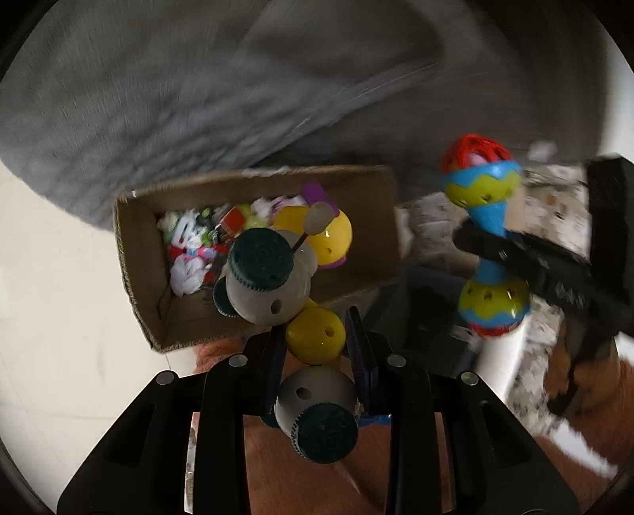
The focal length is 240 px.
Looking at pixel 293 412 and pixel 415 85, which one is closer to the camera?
pixel 293 412

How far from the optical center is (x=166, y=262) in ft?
1.453

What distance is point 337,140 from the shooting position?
0.769 feet

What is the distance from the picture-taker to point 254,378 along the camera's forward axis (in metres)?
0.072

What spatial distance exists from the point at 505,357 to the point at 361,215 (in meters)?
0.505

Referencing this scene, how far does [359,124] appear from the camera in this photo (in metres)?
0.192

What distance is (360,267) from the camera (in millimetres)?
465

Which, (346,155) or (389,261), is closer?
(346,155)

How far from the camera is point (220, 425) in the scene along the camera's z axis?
0.158 feet

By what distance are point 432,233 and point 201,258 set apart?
2.362 ft

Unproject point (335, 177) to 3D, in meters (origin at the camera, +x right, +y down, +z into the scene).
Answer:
(0.023, -0.118, 0.345)

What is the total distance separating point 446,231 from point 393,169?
49.6cm

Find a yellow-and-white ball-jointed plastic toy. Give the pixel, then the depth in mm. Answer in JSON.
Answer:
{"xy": [274, 277], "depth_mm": 80}

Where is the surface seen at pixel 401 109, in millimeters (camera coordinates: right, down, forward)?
(64, -116, 159)

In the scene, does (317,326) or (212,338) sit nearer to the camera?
(317,326)

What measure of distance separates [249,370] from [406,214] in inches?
36.49

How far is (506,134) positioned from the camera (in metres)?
0.168

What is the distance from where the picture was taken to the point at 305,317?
99 millimetres
